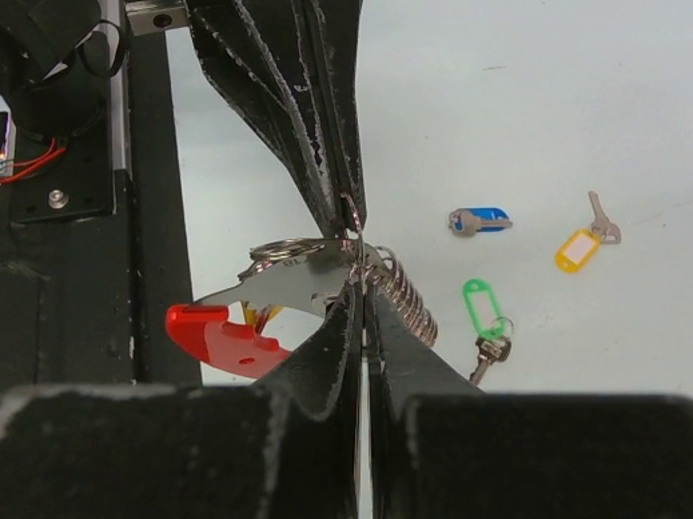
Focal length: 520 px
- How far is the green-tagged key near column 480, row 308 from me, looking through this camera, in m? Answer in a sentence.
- It's 0.392m away.
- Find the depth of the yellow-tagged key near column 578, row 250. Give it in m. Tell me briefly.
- About 0.421m from the camera.
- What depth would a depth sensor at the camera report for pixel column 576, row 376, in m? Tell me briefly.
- Around 0.374m.
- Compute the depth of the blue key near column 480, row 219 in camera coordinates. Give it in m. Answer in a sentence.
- It's 0.424m away.
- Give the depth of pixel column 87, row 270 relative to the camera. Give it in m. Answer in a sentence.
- It's about 0.381m away.
